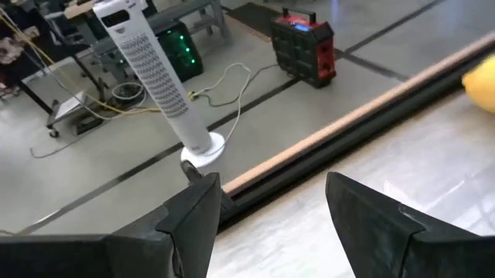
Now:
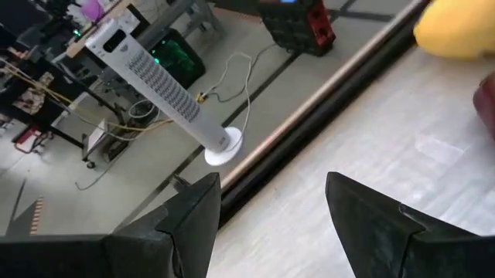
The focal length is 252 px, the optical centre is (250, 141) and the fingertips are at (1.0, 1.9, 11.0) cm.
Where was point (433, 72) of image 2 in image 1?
[473, 123]
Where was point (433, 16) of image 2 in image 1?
[491, 70]
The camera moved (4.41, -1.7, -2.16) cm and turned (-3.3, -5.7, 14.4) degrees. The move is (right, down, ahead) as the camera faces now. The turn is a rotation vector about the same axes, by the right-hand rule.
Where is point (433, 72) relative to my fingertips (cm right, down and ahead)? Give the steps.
Match in image 1: (473, 123)
Lens distortion: small
Without the rotation = (473, 123) rotated by (3.3, 5.7, -14.4) degrees = (510, 41)
Disparity in x = 510 - 433 = 77 px
Pixels from centre = 510 - 250 = 260 px
Depth = (focal length * move right - pixels from centre * move ahead) / disparity = (252 * 4.41 - 260 * (-2.16)) / 77 = (1111.32 - (-561.6)) / 77 = 1672.92 / 77 = 21.7 cm
Right of the camera ~ 16.1 cm
Down from the camera ~ -6.1 cm
Offset = (right, down, depth) - fingertips = (16.1, -6.1, 21.7) - (1.0, 1.9, 11.0) = (15.1, -8.0, 10.7) cm
Between the fingers? no
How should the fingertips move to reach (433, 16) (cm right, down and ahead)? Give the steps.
Match in image 1: (491, 70)
Lens distortion: small
Without the rotation = (491, 70) rotated by (3.3, 5.7, -14.4) degrees = (520, -24)
Disparity in x = 520 - 433 = 87 px
Pixels from centre = 520 - 250 = 270 px
Depth = (focal length * move right - pixels from centre * move ahead) / disparity = (252 * 4.41 - 270 * (-2.16)) / 87 = (1111.32 - (-583.2)) / 87 = 1694.52 / 87 = 19.5 cm
Right of the camera ~ 14.5 cm
Down from the camera ~ -9.9 cm
Offset = (right, down, depth) - fingertips = (14.5, -9.9, 19.5) - (1.0, 1.9, 11.0) = (13.5, -11.8, 8.5) cm
Between the fingers? no
